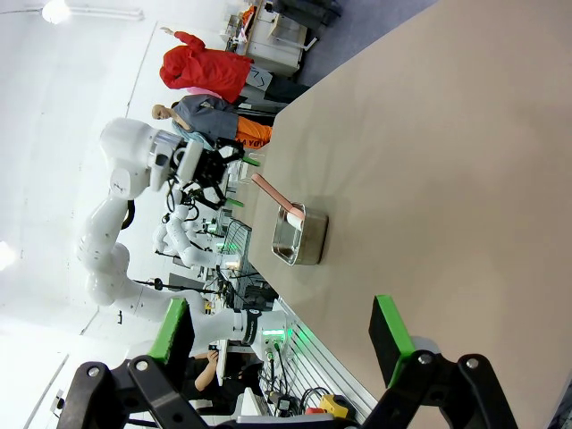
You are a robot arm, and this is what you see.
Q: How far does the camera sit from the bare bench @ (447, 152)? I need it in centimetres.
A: 36
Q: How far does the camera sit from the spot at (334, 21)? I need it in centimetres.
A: 321
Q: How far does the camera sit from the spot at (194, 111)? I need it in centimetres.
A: 305
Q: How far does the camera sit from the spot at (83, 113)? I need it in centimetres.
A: 366
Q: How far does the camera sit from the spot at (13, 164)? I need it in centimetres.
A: 333
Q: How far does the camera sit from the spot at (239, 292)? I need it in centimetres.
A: 216
